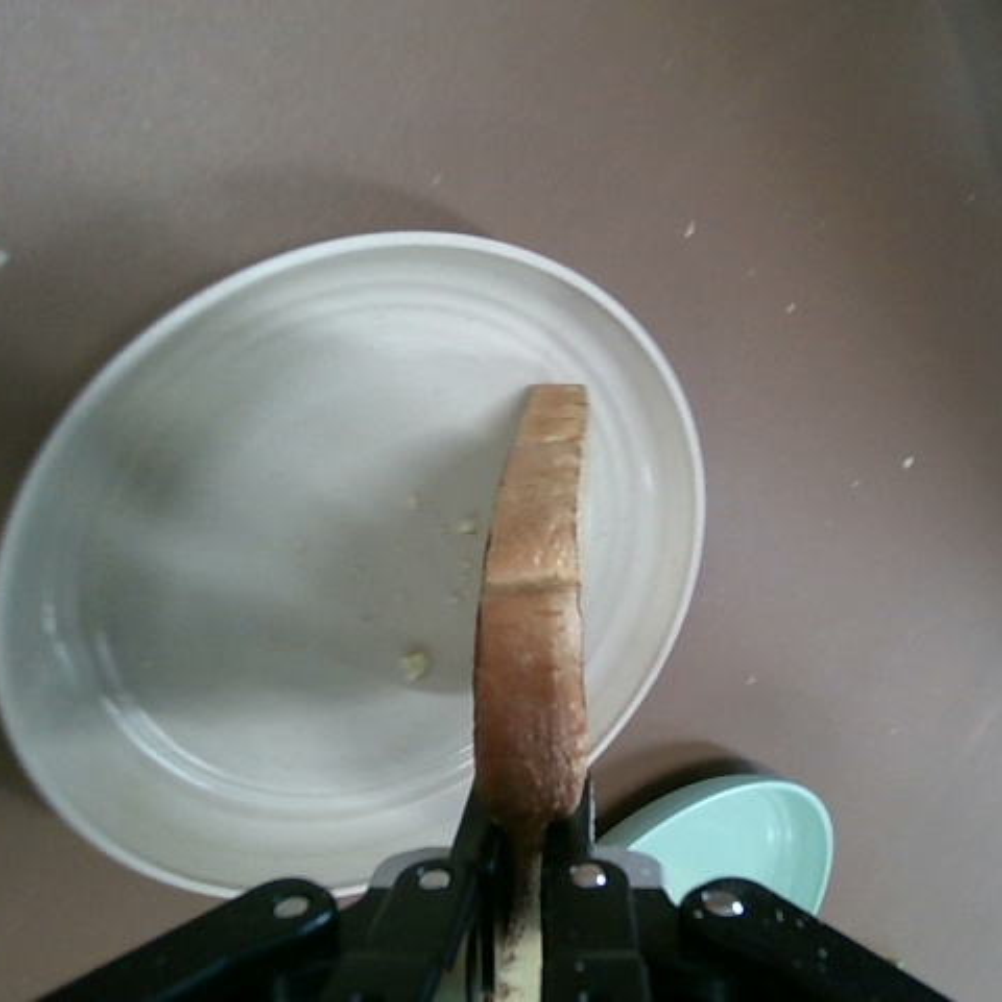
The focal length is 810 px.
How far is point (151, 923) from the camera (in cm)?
24.6
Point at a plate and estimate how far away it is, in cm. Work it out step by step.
Pixel: (222, 606)
Edge pixels: (12, 749), (667, 367)
Size in the image = √((667 − 12)² + (749 − 367)²) = 758 px
True size ≈ 20.3 cm
Depth = focal length × true size / size in the image = 810 × 20.3 / 758 = 21.7 cm
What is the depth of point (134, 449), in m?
0.19
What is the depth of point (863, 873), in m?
0.52
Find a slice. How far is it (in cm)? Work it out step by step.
Pixel: (535, 606)
Edge pixels: (478, 616), (578, 615)
Size in the image = √((578 − 478)² + (616 − 615)²) = 100 px
True size ≈ 1.8 cm
Depth = focal length × true size / size in the image = 810 × 1.8 / 100 = 14.6 cm
